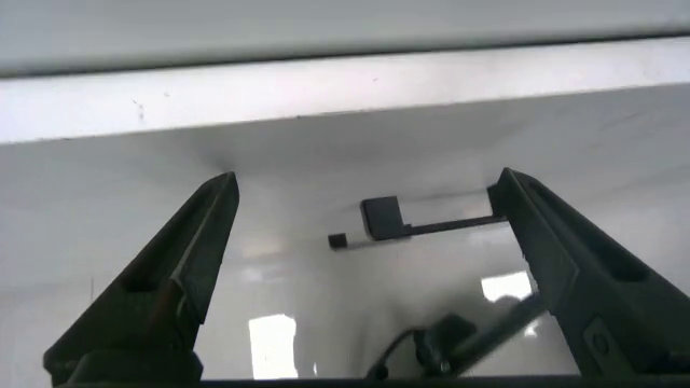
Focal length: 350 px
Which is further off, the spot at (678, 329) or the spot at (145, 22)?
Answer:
the spot at (145, 22)
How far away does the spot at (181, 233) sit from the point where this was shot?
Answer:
9.6 cm
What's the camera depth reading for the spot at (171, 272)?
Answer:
8.6 cm
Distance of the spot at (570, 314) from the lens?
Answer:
9.0 cm
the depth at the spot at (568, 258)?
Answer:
9.1 cm
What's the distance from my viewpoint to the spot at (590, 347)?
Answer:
8.3 cm
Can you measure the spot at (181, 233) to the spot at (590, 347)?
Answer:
10.7 cm
